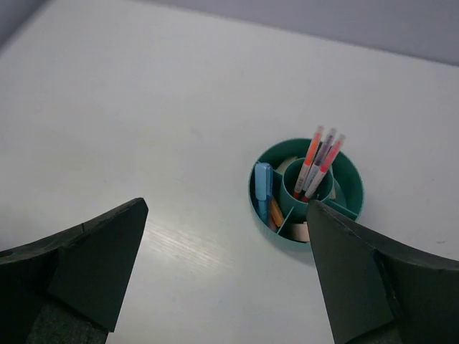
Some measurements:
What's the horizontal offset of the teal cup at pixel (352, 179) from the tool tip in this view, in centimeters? Right by 16.5 cm.
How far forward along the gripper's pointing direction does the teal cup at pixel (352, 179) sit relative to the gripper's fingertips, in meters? About 0.159 m.
